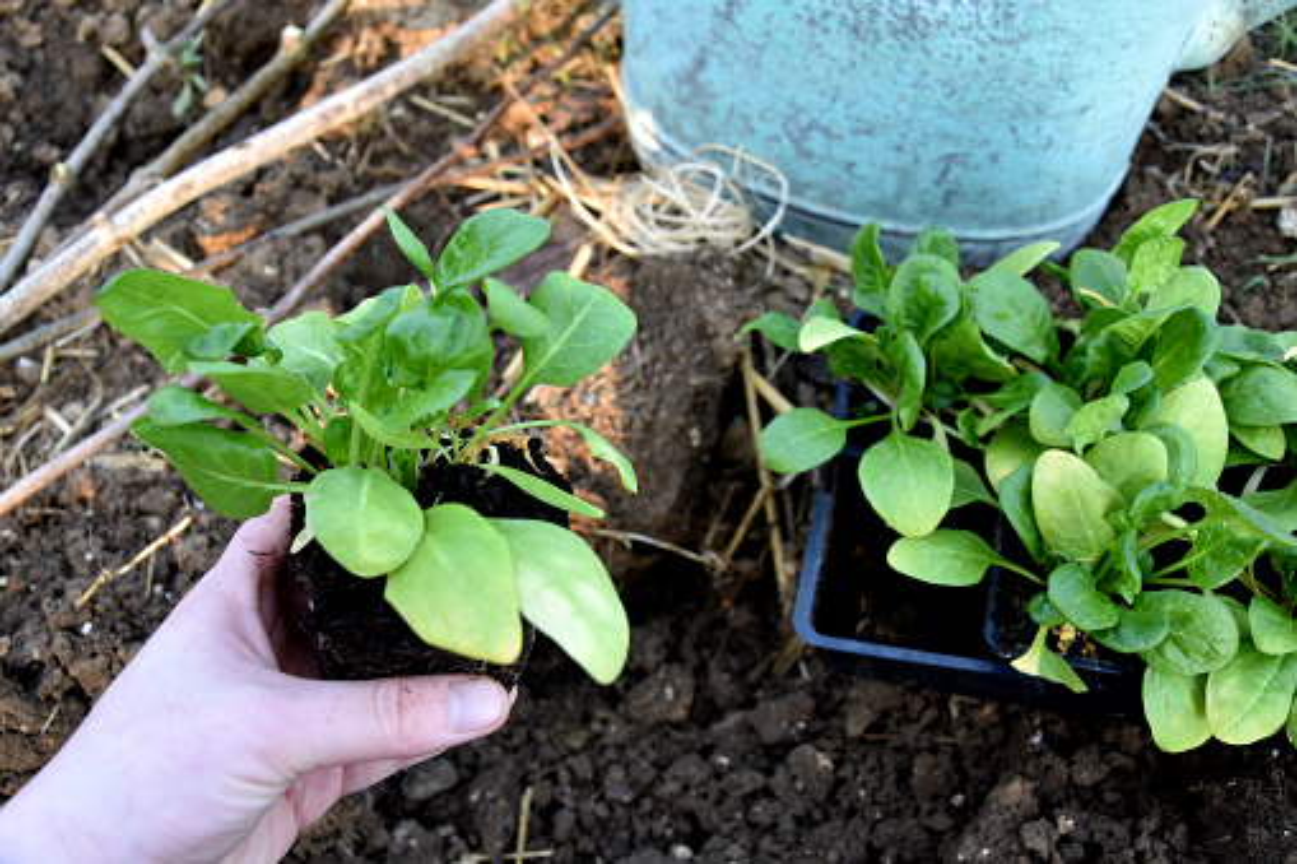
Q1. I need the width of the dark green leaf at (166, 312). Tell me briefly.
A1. Probably around 2.6 cm.

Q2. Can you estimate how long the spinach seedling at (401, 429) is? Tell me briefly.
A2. Best guess, 16.5 cm.

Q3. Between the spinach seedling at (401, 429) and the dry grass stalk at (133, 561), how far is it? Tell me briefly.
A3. About 21.4 cm.

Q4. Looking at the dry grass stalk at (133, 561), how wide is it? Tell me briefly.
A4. Around 0.3 cm, I'd say.

